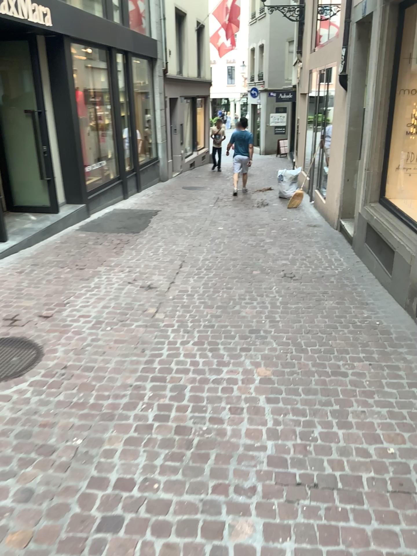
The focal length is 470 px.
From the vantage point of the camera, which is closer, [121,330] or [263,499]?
[263,499]

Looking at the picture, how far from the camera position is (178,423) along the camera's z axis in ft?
8.28

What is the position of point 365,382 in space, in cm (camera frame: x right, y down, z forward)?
(97, 68, 286)

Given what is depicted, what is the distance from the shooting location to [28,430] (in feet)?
8.16

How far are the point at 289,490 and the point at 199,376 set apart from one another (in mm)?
1099

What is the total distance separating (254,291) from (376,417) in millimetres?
2127

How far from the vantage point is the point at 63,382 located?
296 cm

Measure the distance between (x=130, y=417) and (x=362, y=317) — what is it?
212 cm

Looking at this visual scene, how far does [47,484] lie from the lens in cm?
212

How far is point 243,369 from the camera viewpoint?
121 inches

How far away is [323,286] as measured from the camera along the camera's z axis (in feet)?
14.9

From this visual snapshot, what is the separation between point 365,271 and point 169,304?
83.4 inches

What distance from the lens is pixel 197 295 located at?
4461 mm

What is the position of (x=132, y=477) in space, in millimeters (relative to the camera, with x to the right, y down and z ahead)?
(-345, 947, 2139)

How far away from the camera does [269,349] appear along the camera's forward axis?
3334 millimetres

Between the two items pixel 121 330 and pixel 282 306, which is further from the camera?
pixel 282 306

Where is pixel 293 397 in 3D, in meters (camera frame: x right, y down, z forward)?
(0.50, 0.74, 2.73)

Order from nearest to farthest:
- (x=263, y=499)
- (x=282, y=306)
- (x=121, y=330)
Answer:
(x=263, y=499) → (x=121, y=330) → (x=282, y=306)

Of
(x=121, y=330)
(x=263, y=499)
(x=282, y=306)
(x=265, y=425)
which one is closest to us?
(x=263, y=499)

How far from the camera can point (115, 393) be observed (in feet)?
9.30

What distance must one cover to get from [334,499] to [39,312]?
9.58 ft

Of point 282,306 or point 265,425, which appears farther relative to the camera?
point 282,306

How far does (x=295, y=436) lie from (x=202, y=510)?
669mm
